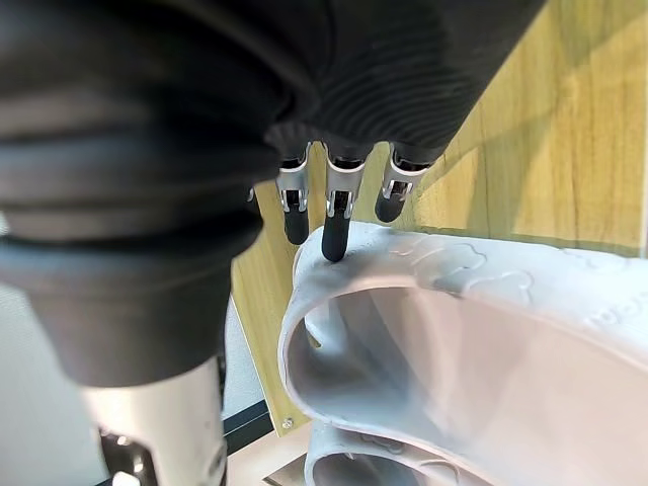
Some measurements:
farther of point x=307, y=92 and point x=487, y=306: Point x=487, y=306
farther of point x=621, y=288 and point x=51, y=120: Point x=621, y=288
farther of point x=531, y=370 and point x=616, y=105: Point x=531, y=370
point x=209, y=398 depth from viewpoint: 0.063 meters
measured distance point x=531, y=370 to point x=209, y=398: 0.121 meters
